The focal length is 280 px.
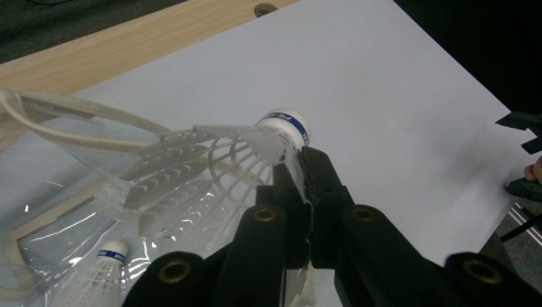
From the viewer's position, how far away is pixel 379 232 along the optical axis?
65mm

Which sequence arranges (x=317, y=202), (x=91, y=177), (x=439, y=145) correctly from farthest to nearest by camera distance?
(x=439, y=145), (x=91, y=177), (x=317, y=202)

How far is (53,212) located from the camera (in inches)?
11.80

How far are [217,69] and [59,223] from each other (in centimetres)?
27.8

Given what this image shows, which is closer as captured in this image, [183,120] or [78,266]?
[78,266]

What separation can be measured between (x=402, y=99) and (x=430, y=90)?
0.07 m

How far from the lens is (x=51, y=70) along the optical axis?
1.252ft

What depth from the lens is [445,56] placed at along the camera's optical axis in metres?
0.53

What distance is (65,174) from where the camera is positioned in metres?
0.32

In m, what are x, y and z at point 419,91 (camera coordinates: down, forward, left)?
(-0.109, 0.483, -0.260)

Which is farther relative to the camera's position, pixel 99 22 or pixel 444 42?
pixel 99 22

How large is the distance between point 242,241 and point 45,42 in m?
1.44

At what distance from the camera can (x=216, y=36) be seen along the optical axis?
0.44m

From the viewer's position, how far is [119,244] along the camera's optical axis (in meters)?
0.29

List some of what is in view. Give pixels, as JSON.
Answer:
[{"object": "shuttlecock", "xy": [211, 173]}]

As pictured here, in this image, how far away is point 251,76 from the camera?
42.6cm

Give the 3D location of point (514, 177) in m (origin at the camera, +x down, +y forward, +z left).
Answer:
(0.039, 0.451, -0.399)

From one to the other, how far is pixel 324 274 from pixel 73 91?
1.343 feet
